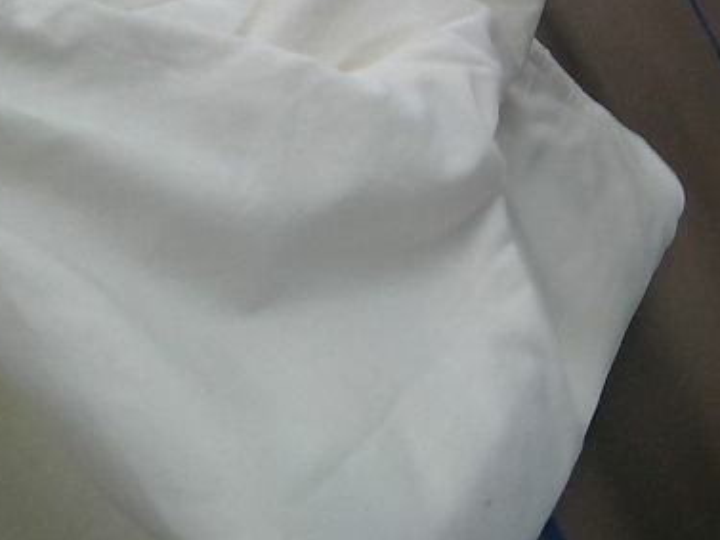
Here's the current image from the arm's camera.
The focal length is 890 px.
Relative to the camera, pixel <167, 363> sits at a depth of 8.6 in.
Comparing how far pixel <703, 409> and pixel <293, 151> are from the camera, the nearer is pixel <293, 151>.
From the lens, pixel <367, 483> is about 9.6 in away.
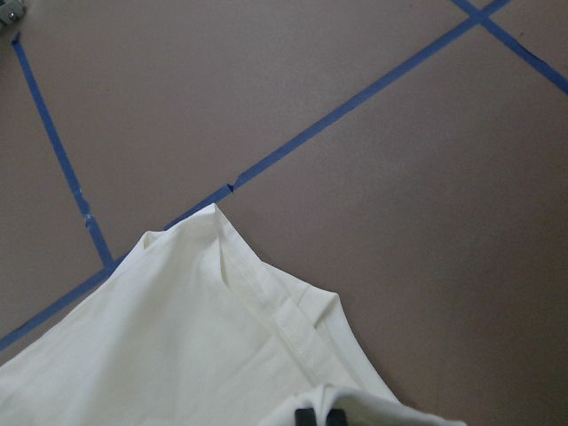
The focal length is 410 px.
Relative to the camera, pixel <131, 141> sits at a depth of 15.9 in.
From the lens, pixel <549, 185> is about 11.8 in away.
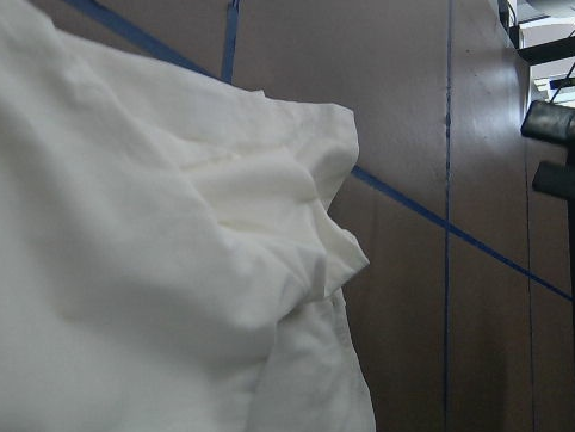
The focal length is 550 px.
Relative to the camera, pixel <290, 393> sits at a depth of 14.6 in.
From the lens, pixel <129, 315> is about 9.3 in away.
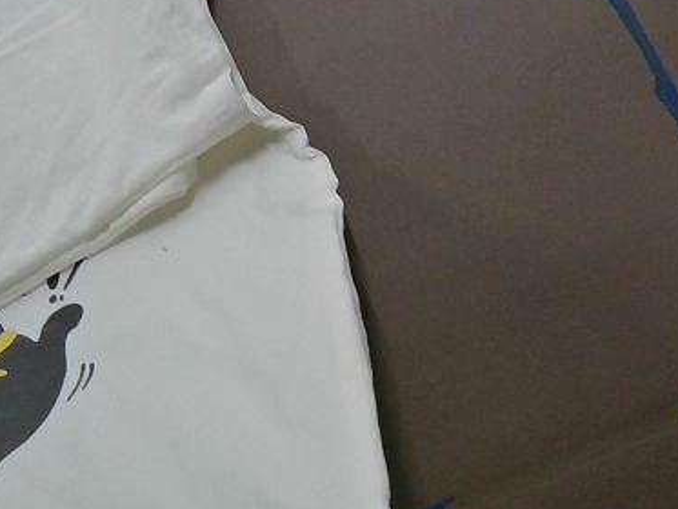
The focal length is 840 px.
Relative to the camera, pixel <491, 251> sits at a depth of 16.2 in.
From the lens, pixel <182, 6> is about 17.4 in away.
